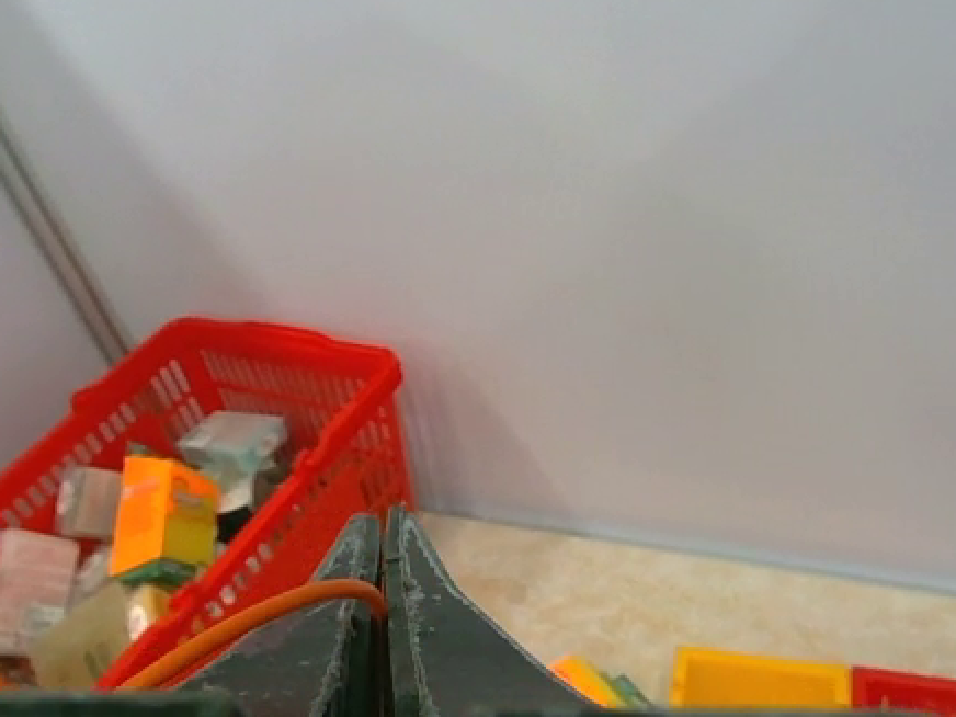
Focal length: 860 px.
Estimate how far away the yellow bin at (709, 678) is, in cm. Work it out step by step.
Real span ~ 12.1 cm
Opposite edges: (674, 677), (849, 677)
Apparent span = 849 - 674 = 175 px
Distance from the camera = focal length * real span / apparent span = 860 * 12.1 / 175 = 59.5 cm
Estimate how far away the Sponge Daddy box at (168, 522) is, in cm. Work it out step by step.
Real span ~ 9.4 cm
Opposite edges: (117, 517), (215, 528)
Apparent span = sqrt((215 - 117)**2 + (528 - 517)**2) = 99 px
Distance from the camera = focal length * real span / apparent span = 860 * 9.4 / 99 = 81.7 cm
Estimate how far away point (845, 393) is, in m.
0.658
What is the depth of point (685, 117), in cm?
57.3
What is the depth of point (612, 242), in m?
0.660
